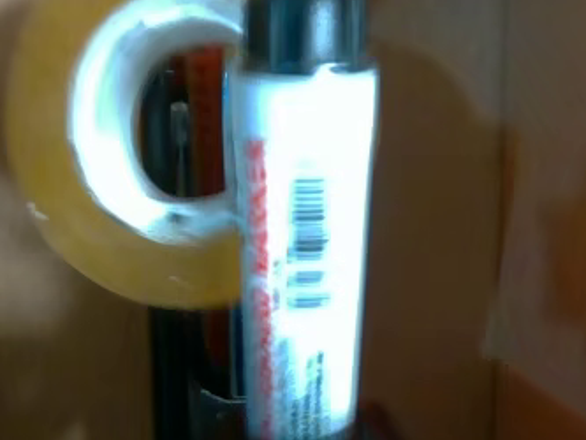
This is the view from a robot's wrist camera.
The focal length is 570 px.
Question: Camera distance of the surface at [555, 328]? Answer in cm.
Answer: 11.3 cm

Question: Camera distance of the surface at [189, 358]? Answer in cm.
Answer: 12.8 cm

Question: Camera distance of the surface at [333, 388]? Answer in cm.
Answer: 7.5 cm

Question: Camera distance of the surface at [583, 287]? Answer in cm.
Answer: 10.3 cm

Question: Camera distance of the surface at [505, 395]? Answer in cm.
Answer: 13.3 cm

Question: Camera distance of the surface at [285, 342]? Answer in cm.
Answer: 7.3 cm

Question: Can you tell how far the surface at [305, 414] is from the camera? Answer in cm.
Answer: 7.5 cm

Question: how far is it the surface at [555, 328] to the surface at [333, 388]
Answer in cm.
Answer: 6.0 cm

